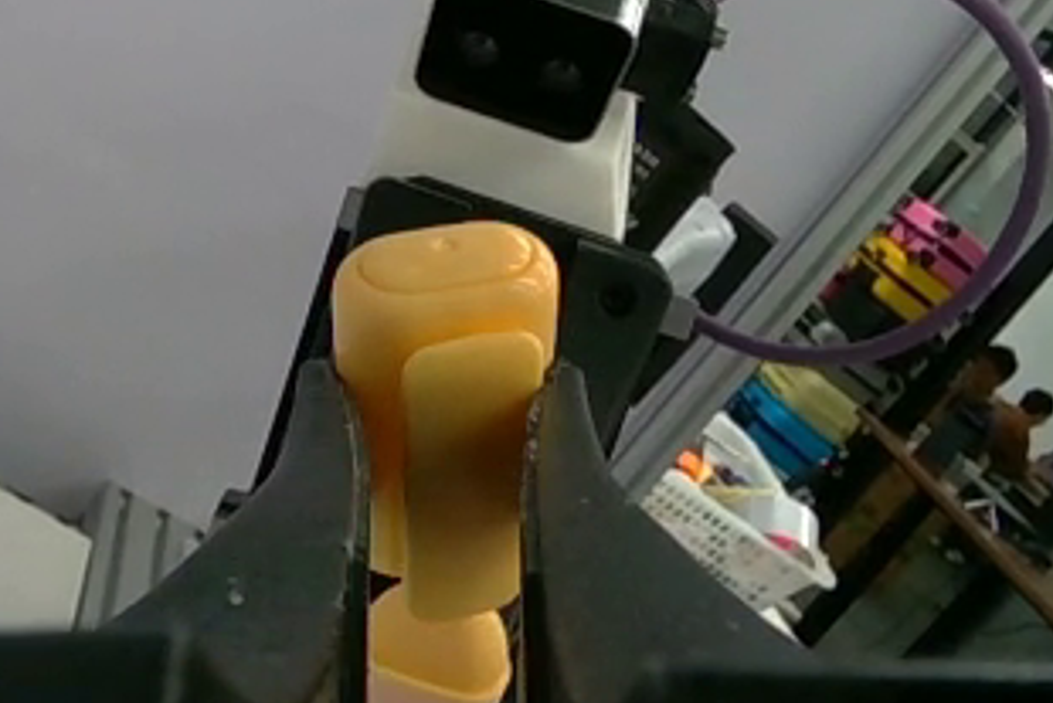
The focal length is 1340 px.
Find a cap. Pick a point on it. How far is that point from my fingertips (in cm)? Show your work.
Where the fingertips would meet: pixel (449, 396), depth ~ 14.9 cm
Cap: pixel (446, 395), depth ~ 13.4 cm
Ahead = object depth - fingertip depth = 13.4 - 14.9 = -1.5 cm
Right of the fingertips ~ 0.0 cm
Down from the fingertips ~ -0.2 cm
Total distance = sqrt(ahead**2 + right**2 + down**2) = sqrt((-1.5)**2 + 0.0**2 + (-0.2)**2) = 1.5 cm
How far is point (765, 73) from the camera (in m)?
0.881
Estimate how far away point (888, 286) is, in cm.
567.7
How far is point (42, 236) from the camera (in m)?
0.848
